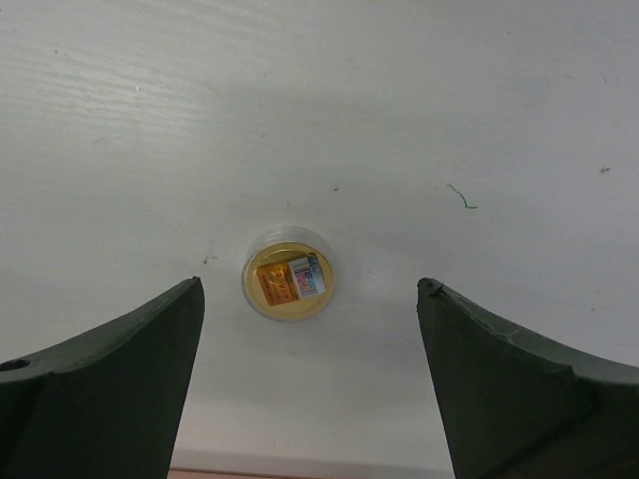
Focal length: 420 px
Please tell me the depth of the spot at pixel (455,280) as seen from the camera. Give it in cm. Digits only.
Answer:
18.9
Please tell me the depth of the spot at pixel (155,86) as seen from the camera. Give it in cm. Digits only.
Answer:
15.0
Please tell me the depth of the spot at pixel (394,199) as seen from the camera. Give it in cm. Digits only.
Answer:
17.2
